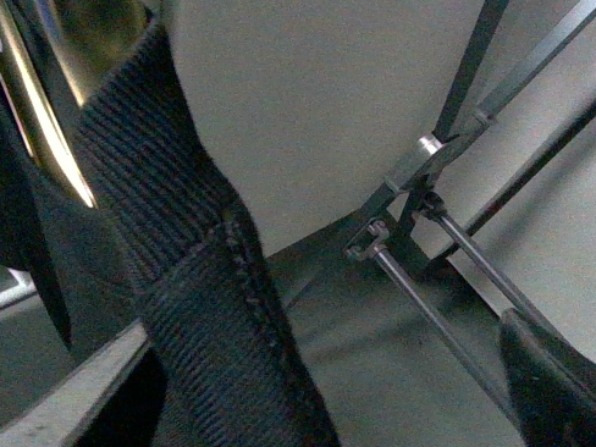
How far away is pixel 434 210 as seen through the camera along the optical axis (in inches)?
34.39

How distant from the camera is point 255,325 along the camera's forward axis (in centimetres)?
6.9

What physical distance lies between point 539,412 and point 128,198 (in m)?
0.079

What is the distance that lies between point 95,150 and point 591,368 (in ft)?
0.281

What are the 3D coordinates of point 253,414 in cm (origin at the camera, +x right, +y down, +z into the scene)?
(-0.6, 2.7, 6.9)

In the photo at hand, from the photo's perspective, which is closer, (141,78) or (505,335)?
(141,78)

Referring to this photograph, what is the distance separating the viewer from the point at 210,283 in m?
0.068

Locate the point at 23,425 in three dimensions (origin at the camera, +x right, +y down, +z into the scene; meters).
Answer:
(-0.036, 0.027, 0.062)

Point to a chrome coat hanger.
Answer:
(81,4)

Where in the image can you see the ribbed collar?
(203, 298)

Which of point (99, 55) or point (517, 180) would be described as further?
point (517, 180)

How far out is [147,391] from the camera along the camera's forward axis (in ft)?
0.250

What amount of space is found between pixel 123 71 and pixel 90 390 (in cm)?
4.5

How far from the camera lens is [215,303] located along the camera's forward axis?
0.225ft

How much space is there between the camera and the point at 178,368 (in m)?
0.070

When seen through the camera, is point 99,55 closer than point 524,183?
Yes

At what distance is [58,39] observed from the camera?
8.0 centimetres

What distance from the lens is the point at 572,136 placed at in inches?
39.00
